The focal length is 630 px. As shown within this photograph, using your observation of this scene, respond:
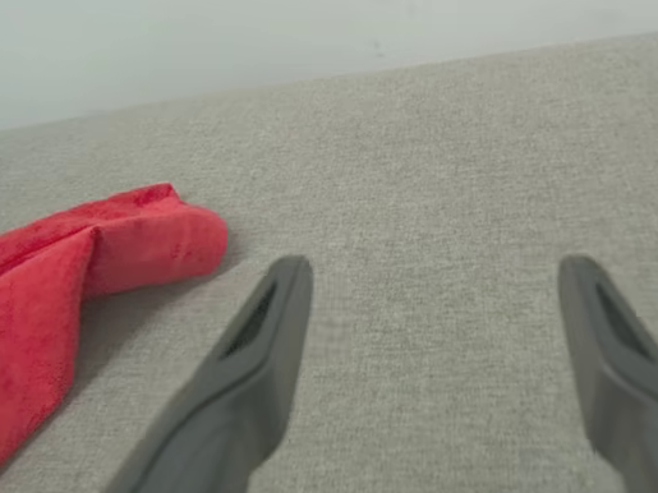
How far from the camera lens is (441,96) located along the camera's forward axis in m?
0.339

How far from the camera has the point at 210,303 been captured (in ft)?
0.829

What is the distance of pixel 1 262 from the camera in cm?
26.0

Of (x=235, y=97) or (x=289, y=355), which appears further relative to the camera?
(x=235, y=97)

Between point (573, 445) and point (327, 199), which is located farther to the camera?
point (327, 199)

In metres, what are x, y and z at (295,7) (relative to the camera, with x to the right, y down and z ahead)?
(-0.028, -0.205, 0.540)

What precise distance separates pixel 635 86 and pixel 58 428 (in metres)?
0.289

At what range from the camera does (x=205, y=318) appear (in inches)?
9.72

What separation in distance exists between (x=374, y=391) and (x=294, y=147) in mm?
167

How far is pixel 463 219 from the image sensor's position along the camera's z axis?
246 millimetres

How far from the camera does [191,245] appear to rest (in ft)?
0.828

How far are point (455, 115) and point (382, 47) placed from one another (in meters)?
0.258

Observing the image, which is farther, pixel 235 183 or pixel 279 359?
pixel 235 183

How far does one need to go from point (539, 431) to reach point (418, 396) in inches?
1.52

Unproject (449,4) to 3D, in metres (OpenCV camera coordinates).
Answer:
(0.099, -0.203, 0.509)

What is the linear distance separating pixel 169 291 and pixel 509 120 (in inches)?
6.82

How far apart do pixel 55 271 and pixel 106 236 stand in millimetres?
20

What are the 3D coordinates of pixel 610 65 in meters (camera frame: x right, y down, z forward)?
(0.151, -0.099, 0.318)

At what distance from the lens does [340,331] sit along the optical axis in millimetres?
222

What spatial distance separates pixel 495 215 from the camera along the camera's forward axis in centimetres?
24.2

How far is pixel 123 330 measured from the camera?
25.6cm

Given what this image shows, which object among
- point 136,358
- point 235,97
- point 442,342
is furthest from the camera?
point 235,97

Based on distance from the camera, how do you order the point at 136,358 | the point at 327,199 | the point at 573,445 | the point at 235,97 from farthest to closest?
the point at 235,97, the point at 327,199, the point at 136,358, the point at 573,445
